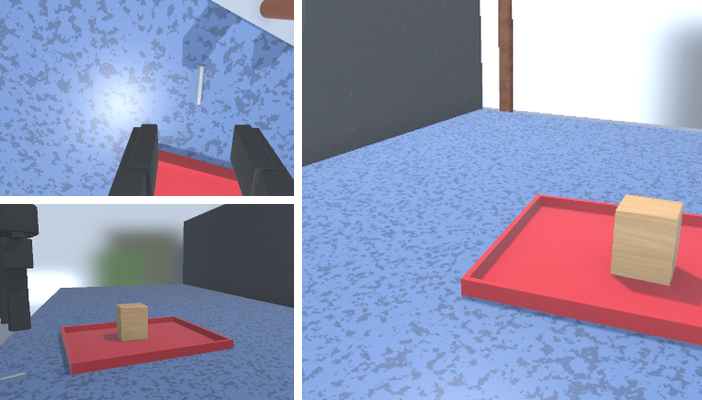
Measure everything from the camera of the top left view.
| EE-frame delta to the driver bit (inches; use signs: + is left and down and forward) | 0, 0, 3 |
